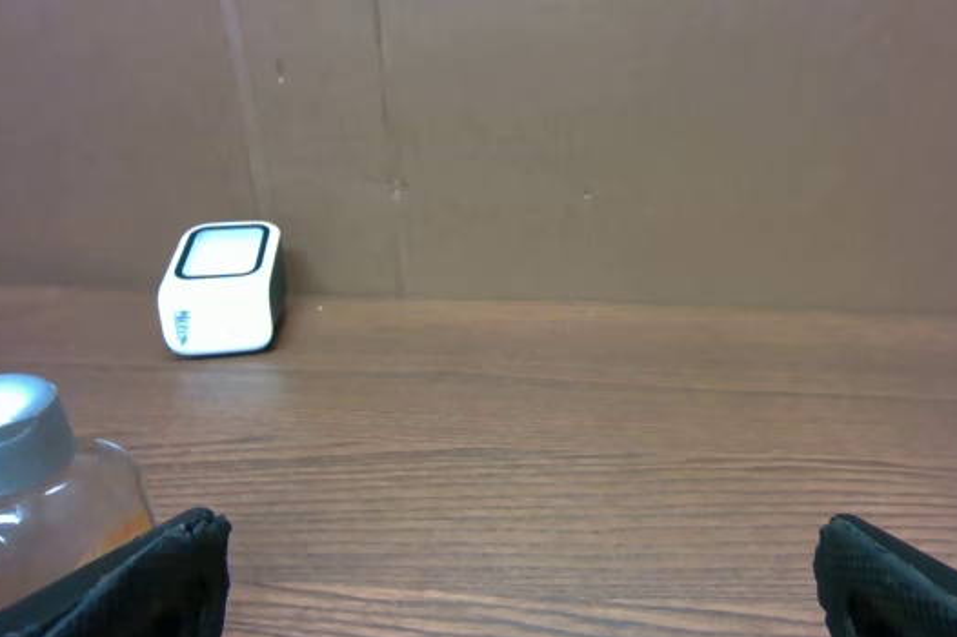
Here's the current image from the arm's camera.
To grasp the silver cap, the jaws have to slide left.
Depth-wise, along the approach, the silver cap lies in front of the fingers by 6.4 centimeters.
